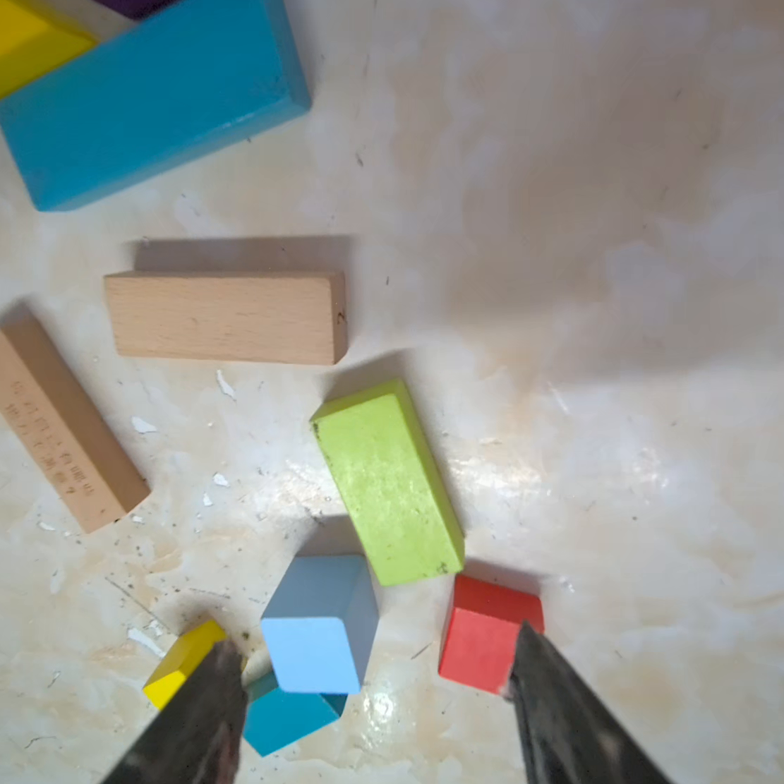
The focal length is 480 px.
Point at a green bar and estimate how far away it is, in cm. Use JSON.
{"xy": [368, 431], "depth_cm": 14.7}
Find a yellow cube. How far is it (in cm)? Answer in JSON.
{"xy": [180, 654], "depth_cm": 19.7}
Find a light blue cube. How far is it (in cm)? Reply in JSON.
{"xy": [321, 613], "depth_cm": 15.6}
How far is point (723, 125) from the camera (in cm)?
11.7
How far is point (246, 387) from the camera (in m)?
0.169
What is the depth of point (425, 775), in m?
0.209
